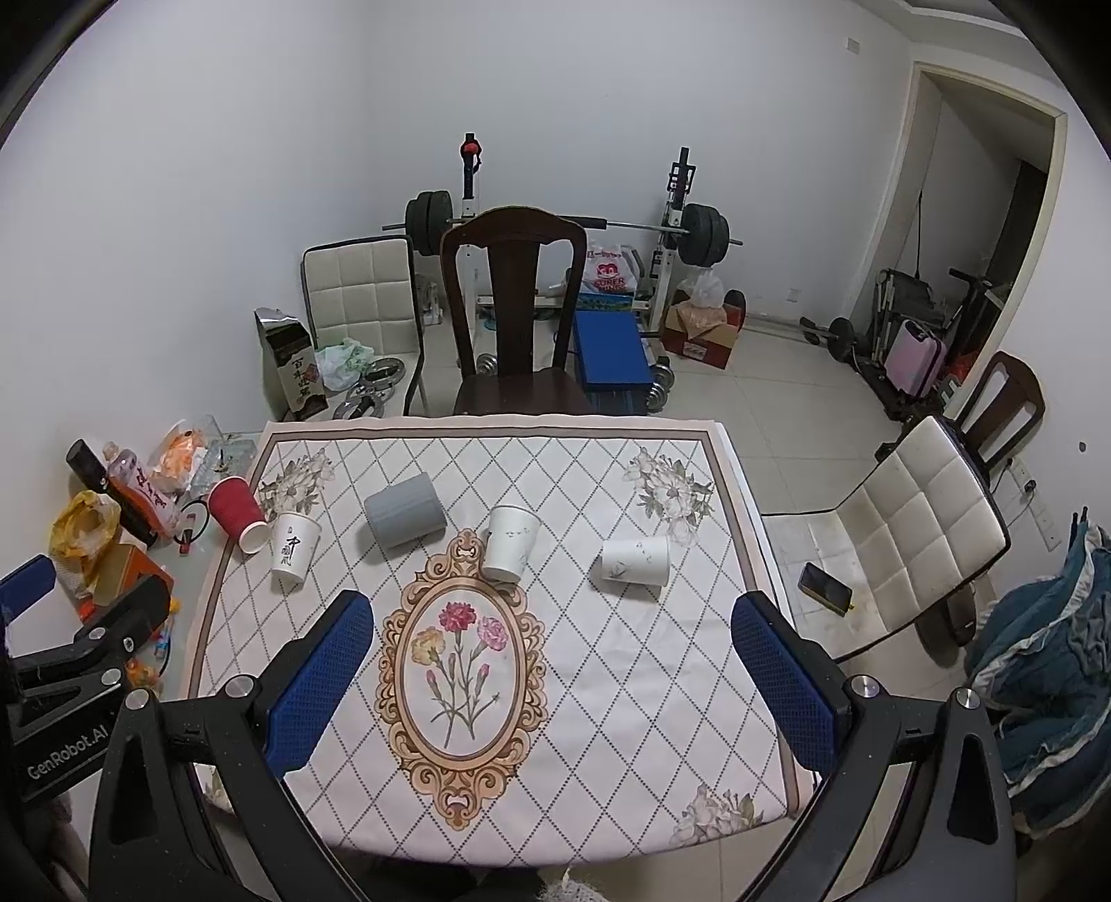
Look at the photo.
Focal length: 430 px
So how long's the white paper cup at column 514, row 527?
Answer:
9.8 centimeters
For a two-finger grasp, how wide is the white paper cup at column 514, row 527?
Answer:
5.7 centimeters
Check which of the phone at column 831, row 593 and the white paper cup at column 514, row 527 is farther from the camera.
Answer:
the phone
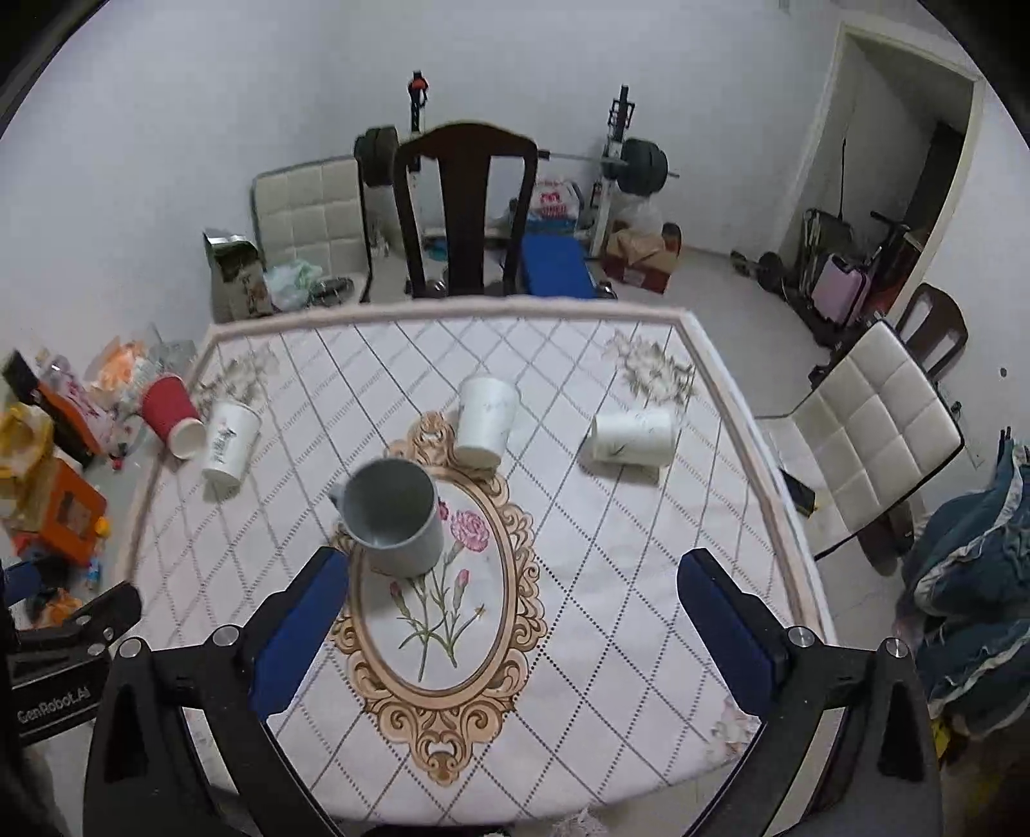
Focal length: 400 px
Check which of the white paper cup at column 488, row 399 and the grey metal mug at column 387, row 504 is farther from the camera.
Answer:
the white paper cup
